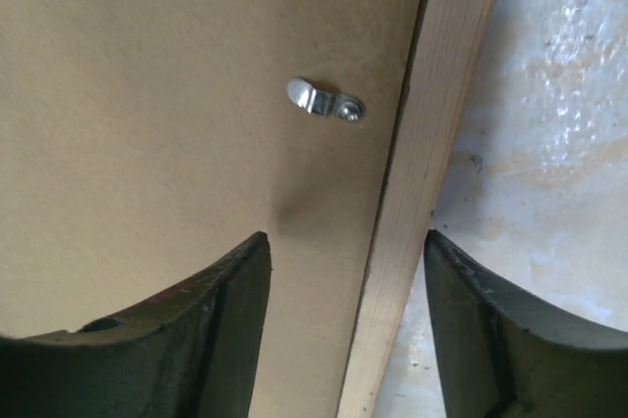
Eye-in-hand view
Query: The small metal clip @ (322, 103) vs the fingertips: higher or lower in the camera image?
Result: In the camera image, the small metal clip @ (322, 103) appears higher than the fingertips.
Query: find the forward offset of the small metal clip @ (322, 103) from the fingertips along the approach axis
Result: The small metal clip @ (322, 103): 0.020 m.
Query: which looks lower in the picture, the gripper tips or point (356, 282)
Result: In the picture, point (356, 282) appears lower than the gripper tips.
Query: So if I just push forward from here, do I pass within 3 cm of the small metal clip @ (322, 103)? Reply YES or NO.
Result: NO
